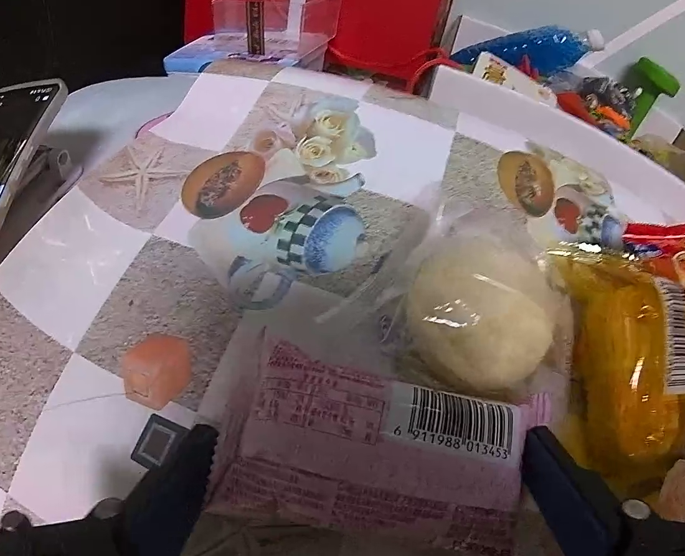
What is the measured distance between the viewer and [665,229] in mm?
148

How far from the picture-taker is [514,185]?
0.680 ft

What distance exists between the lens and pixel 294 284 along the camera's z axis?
160 millimetres

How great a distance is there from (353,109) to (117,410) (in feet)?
0.67

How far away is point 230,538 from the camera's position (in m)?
0.10

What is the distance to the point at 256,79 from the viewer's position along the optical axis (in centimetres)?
23.1

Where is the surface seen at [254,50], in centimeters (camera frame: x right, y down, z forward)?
(-8.5, -21.7, 30.8)

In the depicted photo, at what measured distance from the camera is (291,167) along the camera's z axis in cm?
20.2

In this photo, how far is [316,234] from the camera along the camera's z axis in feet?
0.58

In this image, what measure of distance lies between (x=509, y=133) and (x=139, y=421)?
267 mm

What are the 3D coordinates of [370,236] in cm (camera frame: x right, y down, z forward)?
(1.3, -2.0, 18.1)

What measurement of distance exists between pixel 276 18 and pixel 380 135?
0.19m

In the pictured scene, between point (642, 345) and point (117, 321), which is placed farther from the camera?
point (117, 321)

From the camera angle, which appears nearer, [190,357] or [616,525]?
[616,525]

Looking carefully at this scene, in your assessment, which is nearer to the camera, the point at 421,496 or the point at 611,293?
the point at 421,496

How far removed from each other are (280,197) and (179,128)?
0.308 feet

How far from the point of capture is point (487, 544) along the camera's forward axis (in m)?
0.08

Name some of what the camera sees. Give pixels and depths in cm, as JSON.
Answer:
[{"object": "patterned table", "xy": [58, 244], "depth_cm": 14.1}, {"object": "yellow packet", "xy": [628, 356], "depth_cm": 10.8}, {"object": "round white bun", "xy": [476, 324], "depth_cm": 12.2}]
